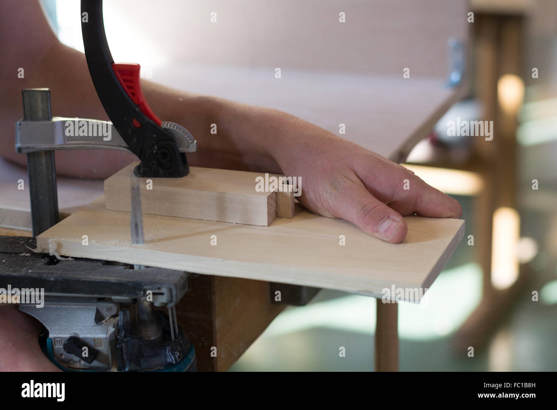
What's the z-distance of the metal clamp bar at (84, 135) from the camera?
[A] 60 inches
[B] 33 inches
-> B
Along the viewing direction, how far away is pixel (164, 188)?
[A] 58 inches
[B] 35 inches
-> B
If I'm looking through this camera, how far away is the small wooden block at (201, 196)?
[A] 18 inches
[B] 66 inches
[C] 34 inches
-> C
